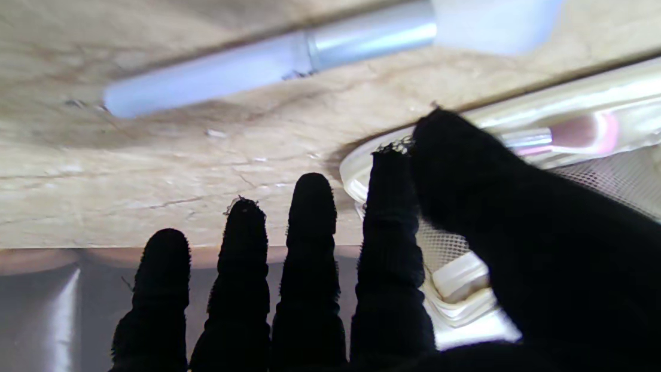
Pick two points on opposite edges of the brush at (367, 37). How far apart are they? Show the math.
Actual size ≈ 16.3 cm
Edge pixels: (133, 77), (559, 6)
Size in pixels = √((559 - 133)² + (77 - 6)²) = 432 px
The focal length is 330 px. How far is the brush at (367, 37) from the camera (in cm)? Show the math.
Depth = focal length · actual size / size in pixels = 330 · 16.3 / 432 = 12.5 cm
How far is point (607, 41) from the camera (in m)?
0.137
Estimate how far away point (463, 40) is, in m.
0.129
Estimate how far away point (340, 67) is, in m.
0.137
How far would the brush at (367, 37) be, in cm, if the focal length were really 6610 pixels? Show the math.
Depth = focal length · actual size / size in pixels = 6610 · 16.3 / 432 = 249.4 cm
